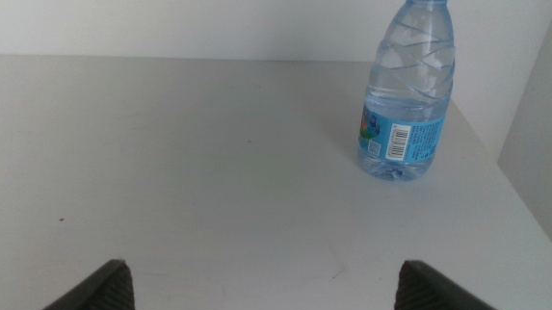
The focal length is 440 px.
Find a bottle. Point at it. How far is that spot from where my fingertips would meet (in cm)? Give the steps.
Where the fingertips would meet: at (268, 288), depth ≈ 11.9 cm
Bottle: at (411, 71), depth ≈ 32.7 cm
Ahead = object depth − fingertip depth = 32.7 − 11.9 = 20.8 cm
Right of the fingertips ≈ 11.9 cm
Down from the fingertips ≈ -10.7 cm
Distance = √(ahead² + right² + down²) = √(20.8² + 11.9² + (-10.7)²) = 26.2 cm
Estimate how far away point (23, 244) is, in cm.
33.2
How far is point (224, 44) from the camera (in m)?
0.618
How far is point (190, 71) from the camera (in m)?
0.601
